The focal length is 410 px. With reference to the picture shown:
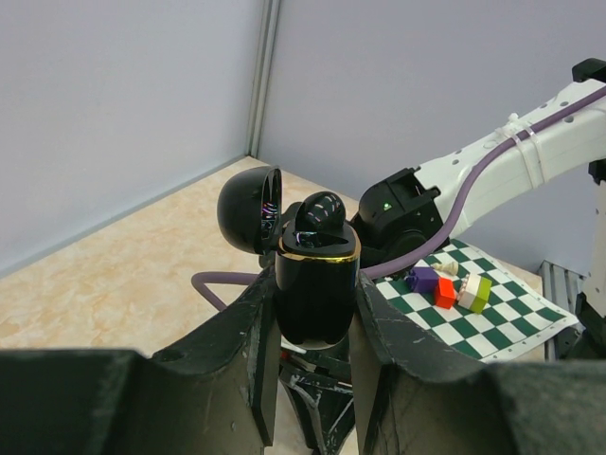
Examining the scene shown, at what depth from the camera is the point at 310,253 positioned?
100 mm

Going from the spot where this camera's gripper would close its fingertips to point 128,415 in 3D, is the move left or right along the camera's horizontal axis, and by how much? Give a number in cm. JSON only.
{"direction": "left", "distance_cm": 1.9}

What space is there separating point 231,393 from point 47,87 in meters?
0.611

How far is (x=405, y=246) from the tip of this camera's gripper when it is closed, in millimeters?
232

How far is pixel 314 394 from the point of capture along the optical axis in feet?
1.211

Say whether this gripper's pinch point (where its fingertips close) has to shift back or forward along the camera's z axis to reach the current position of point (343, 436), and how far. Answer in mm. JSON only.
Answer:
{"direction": "forward", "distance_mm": 256}

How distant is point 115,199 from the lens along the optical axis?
2.361 feet

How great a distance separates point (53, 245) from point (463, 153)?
1.948 ft

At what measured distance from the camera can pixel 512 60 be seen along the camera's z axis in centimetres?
73.0

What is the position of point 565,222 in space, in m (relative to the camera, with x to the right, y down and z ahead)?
(0.532, -0.011, 0.808)

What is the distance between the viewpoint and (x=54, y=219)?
625 millimetres

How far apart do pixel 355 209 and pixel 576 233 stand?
0.451 m

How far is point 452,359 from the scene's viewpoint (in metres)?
0.070

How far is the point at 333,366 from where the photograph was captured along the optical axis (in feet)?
1.226

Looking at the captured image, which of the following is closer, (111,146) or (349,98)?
(111,146)

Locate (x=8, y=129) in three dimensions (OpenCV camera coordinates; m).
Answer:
(-0.367, -0.122, 0.514)

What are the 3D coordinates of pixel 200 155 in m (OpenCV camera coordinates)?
(-0.223, -0.156, 0.896)

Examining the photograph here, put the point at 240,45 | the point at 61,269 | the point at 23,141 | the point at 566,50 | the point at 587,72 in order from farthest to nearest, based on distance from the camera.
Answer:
the point at 240,45 > the point at 566,50 > the point at 61,269 > the point at 23,141 > the point at 587,72

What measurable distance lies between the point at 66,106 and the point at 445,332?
63.7cm

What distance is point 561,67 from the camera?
70.2cm

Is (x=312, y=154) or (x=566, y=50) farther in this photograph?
(x=312, y=154)

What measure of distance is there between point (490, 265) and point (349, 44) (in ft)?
1.762

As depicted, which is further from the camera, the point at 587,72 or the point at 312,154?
the point at 312,154

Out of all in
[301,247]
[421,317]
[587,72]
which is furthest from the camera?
[421,317]

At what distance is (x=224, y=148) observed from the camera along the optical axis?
96.7cm

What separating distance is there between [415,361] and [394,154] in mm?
878

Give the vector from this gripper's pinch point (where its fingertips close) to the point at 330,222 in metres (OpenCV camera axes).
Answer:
(0.003, -0.021, -0.043)
